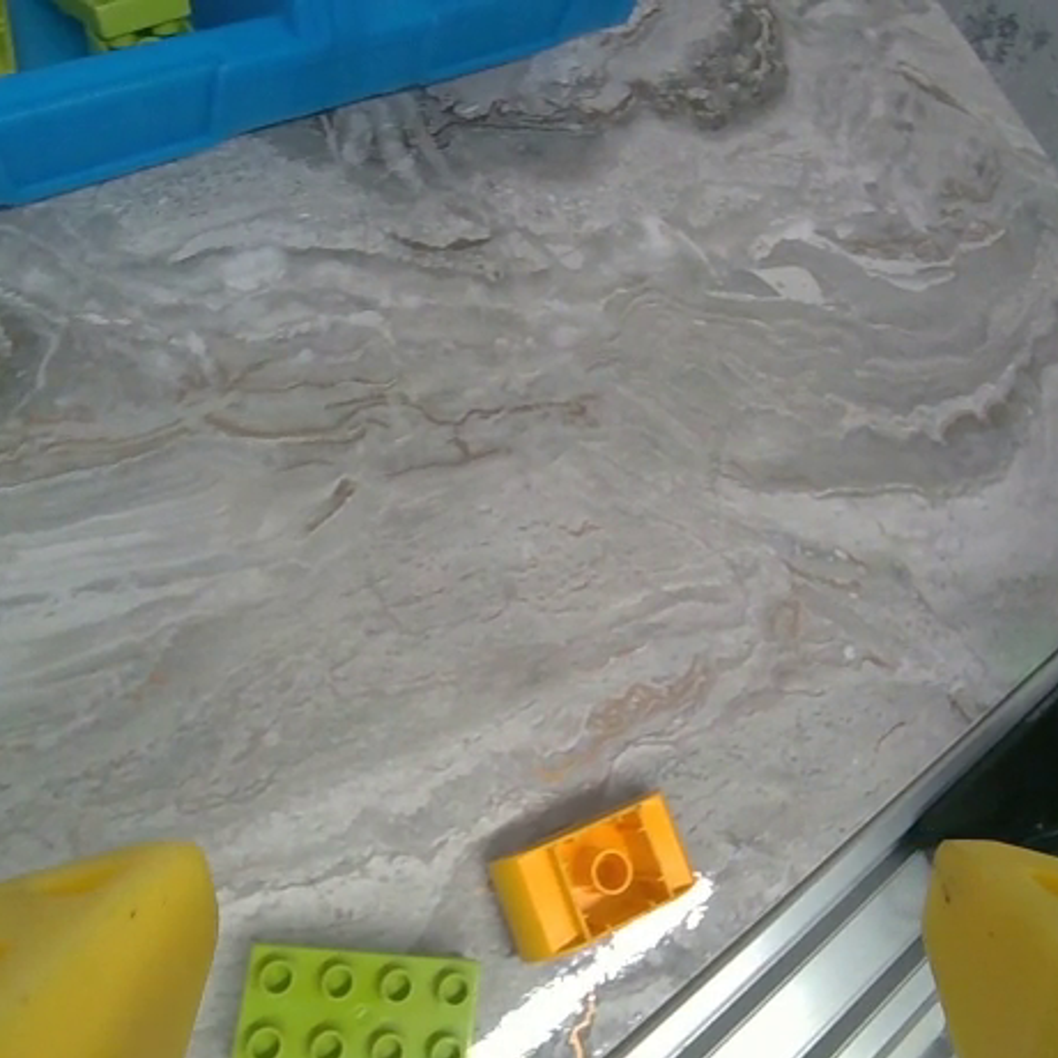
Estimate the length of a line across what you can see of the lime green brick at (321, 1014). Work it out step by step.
True span ≈ 6.3 cm
Edge pixels: (240, 1008), (471, 1027)
Span in pixels = √((471 - 240)² + (1027 - 1008)²) = 232 px
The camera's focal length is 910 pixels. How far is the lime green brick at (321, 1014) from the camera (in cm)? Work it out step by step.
Depth = focal length · true span / span in pixels = 910 · 6.3 / 232 = 24.7 cm
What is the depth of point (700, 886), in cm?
30.7
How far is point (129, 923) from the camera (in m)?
0.077
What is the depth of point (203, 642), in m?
0.275
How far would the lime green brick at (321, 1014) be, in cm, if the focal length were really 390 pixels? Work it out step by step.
Depth = focal length · true span / span in pixels = 390 · 6.3 / 232 = 10.6 cm
